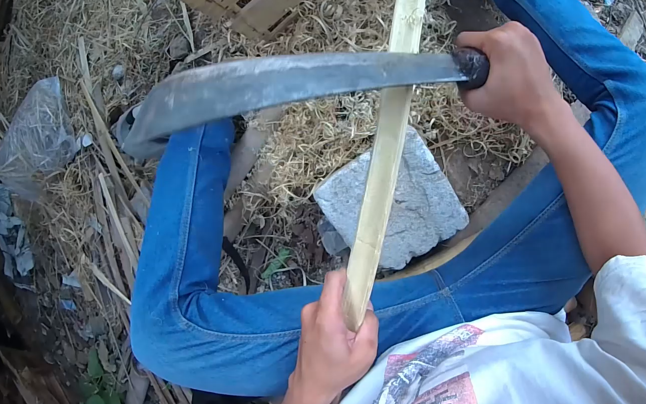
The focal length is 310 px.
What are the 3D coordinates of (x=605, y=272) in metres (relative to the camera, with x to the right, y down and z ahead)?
(0.273, 0.070, 0.199)

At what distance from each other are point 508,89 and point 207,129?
42.9cm

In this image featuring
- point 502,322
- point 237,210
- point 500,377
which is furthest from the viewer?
point 237,210

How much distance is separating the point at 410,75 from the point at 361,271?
0.566ft

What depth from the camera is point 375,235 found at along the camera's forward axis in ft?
0.855

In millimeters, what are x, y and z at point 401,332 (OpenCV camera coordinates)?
(100, 171, 367)

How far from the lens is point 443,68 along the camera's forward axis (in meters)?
0.221

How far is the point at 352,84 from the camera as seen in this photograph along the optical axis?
19.7 cm

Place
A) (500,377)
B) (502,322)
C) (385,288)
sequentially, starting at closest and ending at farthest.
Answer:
1. (500,377)
2. (502,322)
3. (385,288)

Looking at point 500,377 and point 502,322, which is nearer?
point 500,377

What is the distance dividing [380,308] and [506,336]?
0.549 feet

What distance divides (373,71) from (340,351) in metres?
0.235

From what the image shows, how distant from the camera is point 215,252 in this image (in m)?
0.433

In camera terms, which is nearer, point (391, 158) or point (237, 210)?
point (391, 158)

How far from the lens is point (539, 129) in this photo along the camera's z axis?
22.4 centimetres

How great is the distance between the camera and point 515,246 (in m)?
0.329

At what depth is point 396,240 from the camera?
49.1 cm

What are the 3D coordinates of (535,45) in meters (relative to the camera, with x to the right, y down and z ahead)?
(0.190, -0.144, 0.203)

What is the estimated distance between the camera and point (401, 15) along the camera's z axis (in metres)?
0.225

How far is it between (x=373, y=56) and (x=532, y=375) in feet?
0.905

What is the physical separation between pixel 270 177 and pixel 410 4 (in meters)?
0.391

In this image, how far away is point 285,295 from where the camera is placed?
0.395 metres
